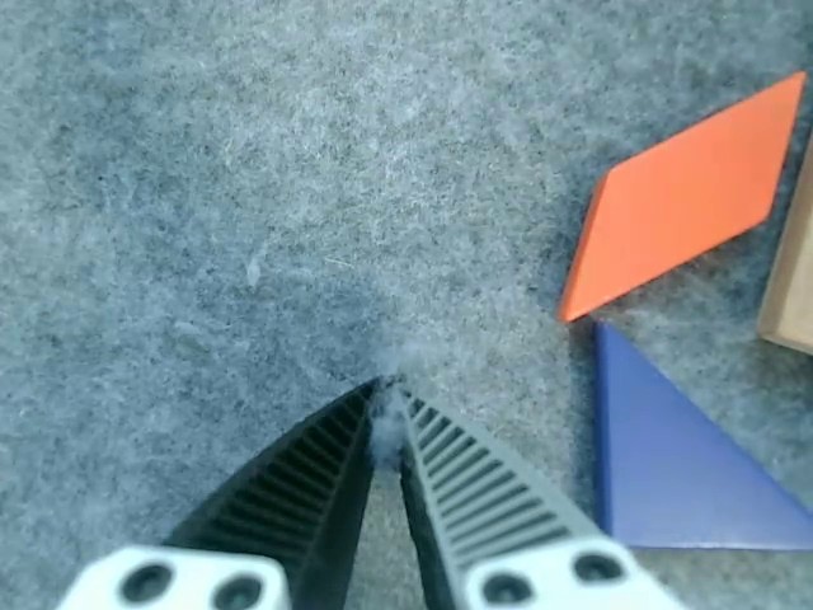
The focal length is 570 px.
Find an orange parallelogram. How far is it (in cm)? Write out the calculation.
Position in the image: (701, 187)
Endpoints: (656, 145), (709, 248)
Apparent size = sqrt((709 - 656)**2 + (248 - 145)**2) = 116 px
Physical size ~ 2.4 cm
Depth = focal length * physical size / apparent size = 570 * 2.4 / 116 = 11.8 cm
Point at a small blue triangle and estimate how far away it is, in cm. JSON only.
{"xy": [678, 486], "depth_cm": 11.7}
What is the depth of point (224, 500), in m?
0.090
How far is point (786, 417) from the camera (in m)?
0.126
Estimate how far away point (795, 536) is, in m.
0.115
